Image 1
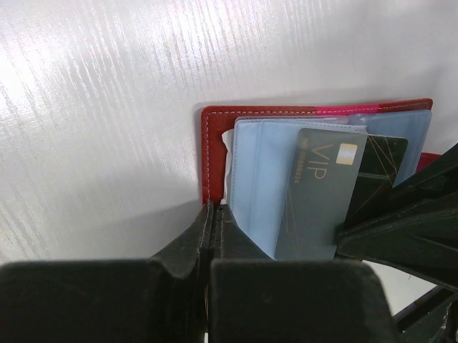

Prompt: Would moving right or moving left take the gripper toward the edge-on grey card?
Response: Right.

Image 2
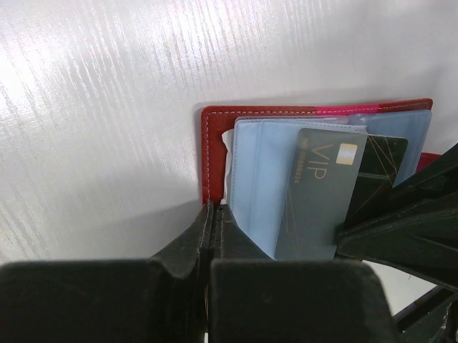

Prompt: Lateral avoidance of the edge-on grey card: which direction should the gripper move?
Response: Left.

